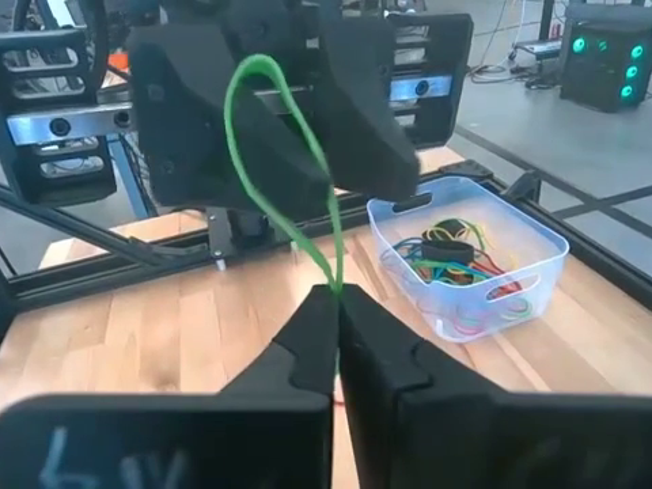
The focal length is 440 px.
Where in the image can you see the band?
(284, 151)

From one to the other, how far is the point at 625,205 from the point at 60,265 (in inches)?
91.74

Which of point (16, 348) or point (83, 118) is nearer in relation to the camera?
point (83, 118)

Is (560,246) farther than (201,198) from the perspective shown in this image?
Yes

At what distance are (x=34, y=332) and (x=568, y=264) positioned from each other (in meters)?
0.666

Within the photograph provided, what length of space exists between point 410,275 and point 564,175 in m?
2.310

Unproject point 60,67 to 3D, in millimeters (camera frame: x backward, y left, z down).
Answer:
(-139, 88, -59)

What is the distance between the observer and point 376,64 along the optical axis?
15.0cm

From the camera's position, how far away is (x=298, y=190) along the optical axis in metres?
0.107

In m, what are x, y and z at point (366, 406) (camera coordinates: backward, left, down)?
(-0.077, -0.007, 0.028)

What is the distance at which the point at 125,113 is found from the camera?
0.148 meters

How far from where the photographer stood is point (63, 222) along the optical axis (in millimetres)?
530

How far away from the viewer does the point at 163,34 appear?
126 millimetres

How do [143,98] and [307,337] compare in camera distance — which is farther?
[143,98]

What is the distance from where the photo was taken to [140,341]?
506mm

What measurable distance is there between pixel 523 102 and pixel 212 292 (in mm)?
3498

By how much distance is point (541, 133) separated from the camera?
2.929m

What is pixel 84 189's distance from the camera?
15.6cm
